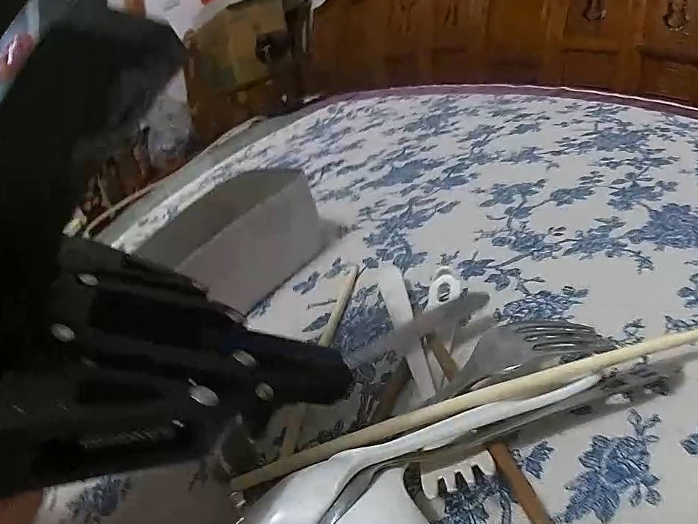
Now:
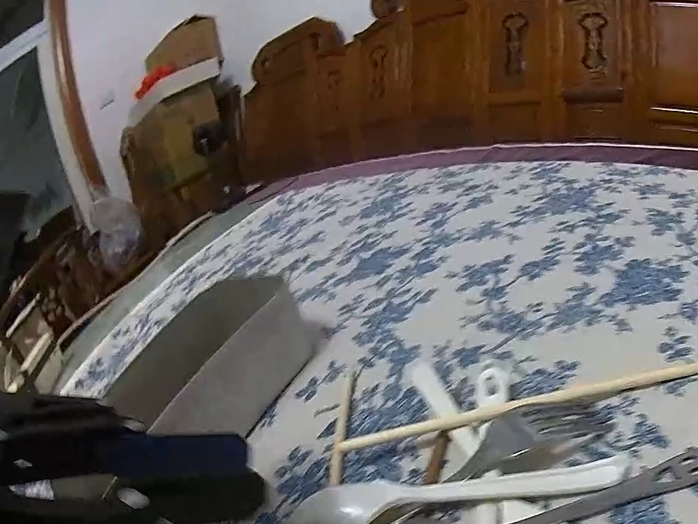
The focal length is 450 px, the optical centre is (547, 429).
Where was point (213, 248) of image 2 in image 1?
[255, 148]
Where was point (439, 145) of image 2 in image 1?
[506, 80]
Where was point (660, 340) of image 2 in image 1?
[683, 284]
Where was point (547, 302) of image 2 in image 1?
[570, 228]
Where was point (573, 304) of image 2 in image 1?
[597, 234]
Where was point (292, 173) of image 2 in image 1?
[354, 89]
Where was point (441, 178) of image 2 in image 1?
[494, 104]
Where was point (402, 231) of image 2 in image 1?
[442, 146]
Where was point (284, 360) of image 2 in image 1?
[289, 252]
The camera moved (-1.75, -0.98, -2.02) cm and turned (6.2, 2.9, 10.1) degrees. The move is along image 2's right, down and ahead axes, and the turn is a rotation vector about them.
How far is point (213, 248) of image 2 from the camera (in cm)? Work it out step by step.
Match in image 1: (255, 148)
Lens distortion: too large to triangulate
Depth by eye: about 52.6 cm
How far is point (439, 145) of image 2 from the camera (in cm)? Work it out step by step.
Match in image 1: (506, 80)
Lens distortion: too large to triangulate
Depth by eye: about 112.4 cm
